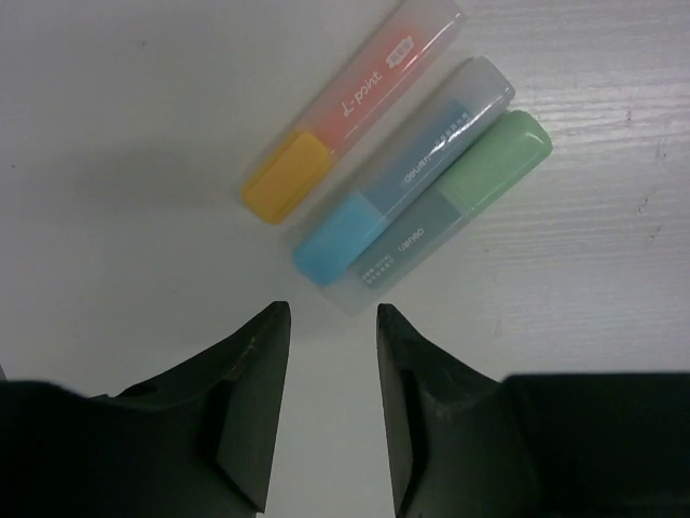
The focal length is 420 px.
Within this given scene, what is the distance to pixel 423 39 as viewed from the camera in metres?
0.165

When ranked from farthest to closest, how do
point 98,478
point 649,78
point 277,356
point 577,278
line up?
1. point 577,278
2. point 649,78
3. point 277,356
4. point 98,478

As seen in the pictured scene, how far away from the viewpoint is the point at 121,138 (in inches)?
7.63

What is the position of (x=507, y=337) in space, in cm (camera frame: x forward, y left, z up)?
(21.4, -8.1, -3.7)

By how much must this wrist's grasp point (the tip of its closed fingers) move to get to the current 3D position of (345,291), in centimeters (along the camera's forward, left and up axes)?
(6.2, -0.5, 0.3)

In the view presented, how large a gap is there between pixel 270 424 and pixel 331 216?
99 mm

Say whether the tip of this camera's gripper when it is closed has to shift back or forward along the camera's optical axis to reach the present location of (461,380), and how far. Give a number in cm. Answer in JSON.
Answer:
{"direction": "back", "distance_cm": 7.0}

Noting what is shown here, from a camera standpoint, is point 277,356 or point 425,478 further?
point 277,356

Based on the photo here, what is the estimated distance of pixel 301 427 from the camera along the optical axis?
9.62 inches

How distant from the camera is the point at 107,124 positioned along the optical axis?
0.192 meters

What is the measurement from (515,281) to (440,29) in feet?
0.382

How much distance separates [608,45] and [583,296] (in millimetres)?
109

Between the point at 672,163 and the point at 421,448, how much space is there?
0.187m

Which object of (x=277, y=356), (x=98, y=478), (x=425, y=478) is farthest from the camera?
(x=277, y=356)

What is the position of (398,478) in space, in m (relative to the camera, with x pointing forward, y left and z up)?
(0.092, -0.011, -0.047)

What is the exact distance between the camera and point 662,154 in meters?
0.178

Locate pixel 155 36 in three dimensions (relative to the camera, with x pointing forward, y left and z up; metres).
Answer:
(0.178, 0.082, 0.097)

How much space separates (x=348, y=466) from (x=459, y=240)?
153 mm

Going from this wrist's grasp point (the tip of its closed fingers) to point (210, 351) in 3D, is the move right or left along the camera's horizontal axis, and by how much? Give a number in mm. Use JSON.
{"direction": "left", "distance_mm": 27}

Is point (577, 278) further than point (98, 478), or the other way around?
point (577, 278)

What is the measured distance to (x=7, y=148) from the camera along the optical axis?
0.200 m

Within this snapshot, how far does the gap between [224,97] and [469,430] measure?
0.585ft

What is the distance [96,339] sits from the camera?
0.234m

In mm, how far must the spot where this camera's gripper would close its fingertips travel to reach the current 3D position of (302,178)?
63

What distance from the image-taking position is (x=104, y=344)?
235 millimetres

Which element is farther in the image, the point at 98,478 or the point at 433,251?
the point at 433,251

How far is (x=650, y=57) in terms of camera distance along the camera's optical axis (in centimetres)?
16.6
